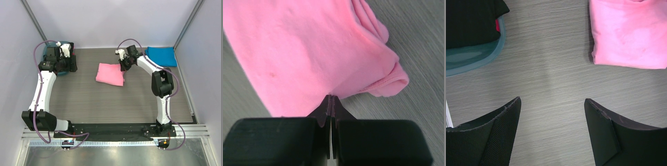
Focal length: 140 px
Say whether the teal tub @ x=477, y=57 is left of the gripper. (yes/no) Yes.
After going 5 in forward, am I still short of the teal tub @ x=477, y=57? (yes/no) Yes.
